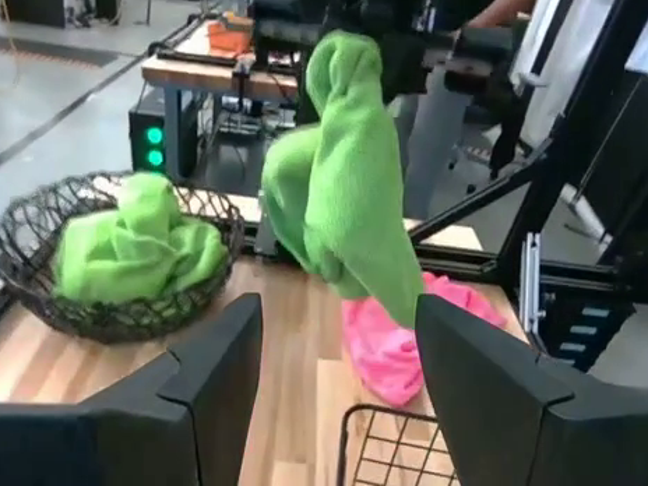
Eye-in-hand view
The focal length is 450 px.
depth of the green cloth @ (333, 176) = 275 mm.
